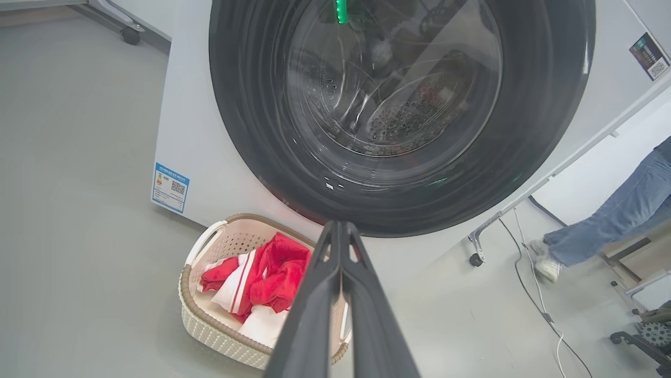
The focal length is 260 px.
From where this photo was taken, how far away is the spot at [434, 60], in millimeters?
319 millimeters.
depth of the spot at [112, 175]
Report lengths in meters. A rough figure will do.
It's 0.50 meters away.
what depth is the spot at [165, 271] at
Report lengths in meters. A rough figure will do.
Roughly 0.44 meters from the viewpoint.
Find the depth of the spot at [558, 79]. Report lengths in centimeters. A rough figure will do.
26 centimeters.
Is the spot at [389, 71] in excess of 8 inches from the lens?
Yes.
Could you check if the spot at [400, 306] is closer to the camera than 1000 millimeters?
Yes.
